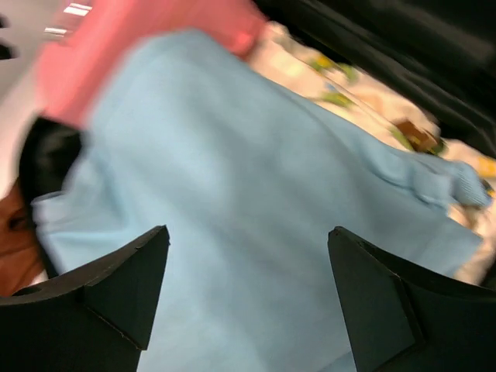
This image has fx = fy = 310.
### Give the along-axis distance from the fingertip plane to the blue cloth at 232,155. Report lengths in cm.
roughly 7.4 cm

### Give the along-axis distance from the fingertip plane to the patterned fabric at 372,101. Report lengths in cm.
roughly 13.7 cm

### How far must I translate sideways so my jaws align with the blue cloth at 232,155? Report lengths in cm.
left by 1.1 cm

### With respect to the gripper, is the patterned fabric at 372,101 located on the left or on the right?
right

